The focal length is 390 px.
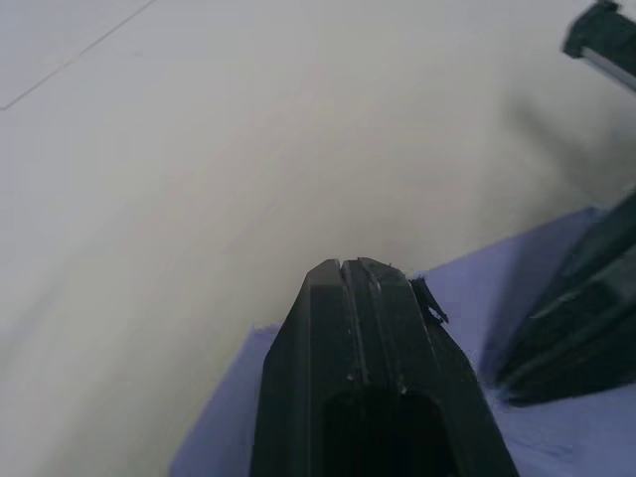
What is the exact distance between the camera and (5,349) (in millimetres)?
113

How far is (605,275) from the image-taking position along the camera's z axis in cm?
7.1

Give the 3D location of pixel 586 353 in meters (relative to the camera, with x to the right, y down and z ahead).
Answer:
(0.050, 0.021, 0.071)

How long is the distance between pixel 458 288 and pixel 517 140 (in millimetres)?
65

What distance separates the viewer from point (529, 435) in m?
0.08

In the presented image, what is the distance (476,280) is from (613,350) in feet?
0.12

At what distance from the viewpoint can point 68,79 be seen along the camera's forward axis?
0.664 feet

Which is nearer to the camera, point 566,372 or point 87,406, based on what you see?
point 566,372

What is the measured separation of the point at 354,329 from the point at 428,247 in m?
0.06

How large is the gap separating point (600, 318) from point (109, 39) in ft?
0.86

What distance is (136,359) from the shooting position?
106 mm

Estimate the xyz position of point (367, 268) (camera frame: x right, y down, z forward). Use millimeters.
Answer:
(10, 6, 80)

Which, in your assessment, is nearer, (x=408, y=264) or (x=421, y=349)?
(x=421, y=349)

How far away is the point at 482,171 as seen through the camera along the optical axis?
0.419ft

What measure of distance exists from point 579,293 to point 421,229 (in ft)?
0.16

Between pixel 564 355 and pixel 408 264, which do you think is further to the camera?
pixel 408 264

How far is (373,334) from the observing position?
6.2cm

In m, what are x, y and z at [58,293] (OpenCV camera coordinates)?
(-0.083, 0.018, 0.123)

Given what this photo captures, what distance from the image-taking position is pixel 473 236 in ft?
0.36

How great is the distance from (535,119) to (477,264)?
6.7 cm

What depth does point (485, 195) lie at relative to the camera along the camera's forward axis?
12.1 cm
